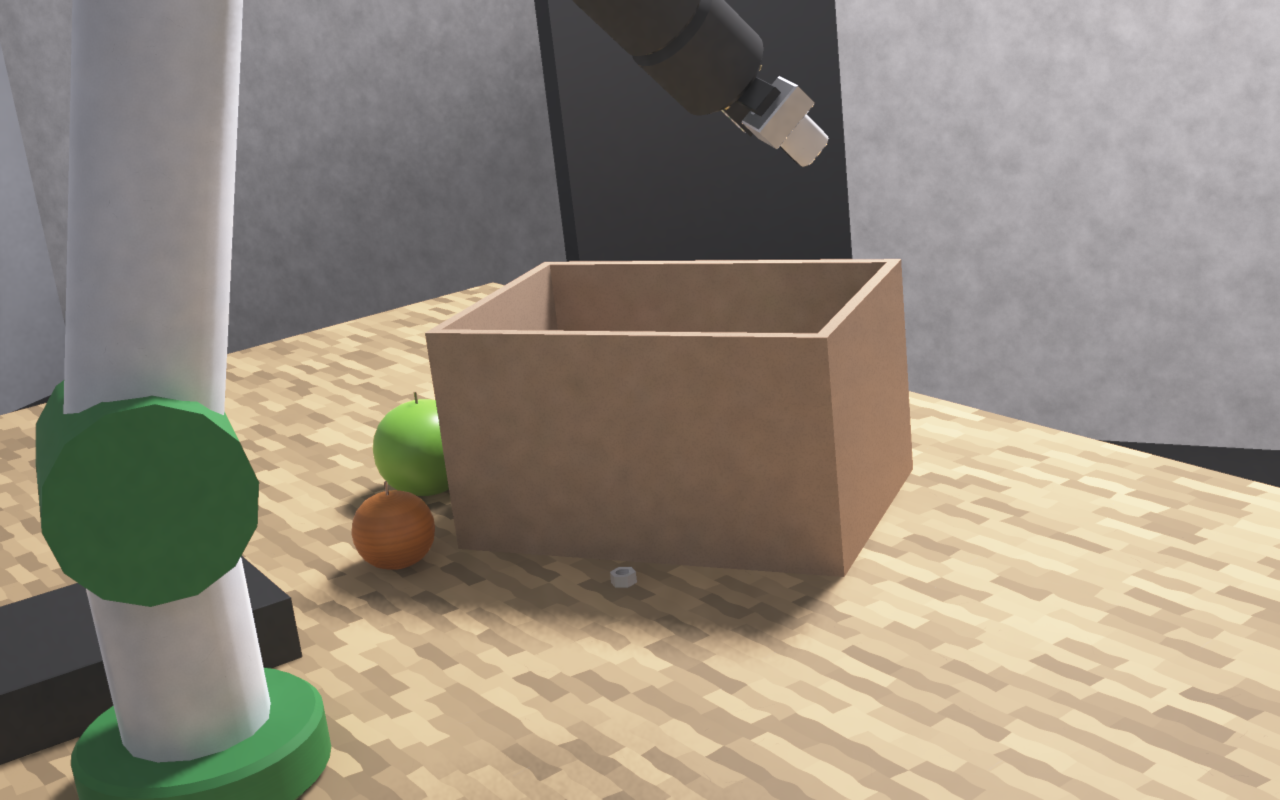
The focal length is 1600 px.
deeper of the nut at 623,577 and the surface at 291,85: surface at 291,85
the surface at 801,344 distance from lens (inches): 41
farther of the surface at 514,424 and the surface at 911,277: surface at 911,277
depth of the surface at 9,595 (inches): 48
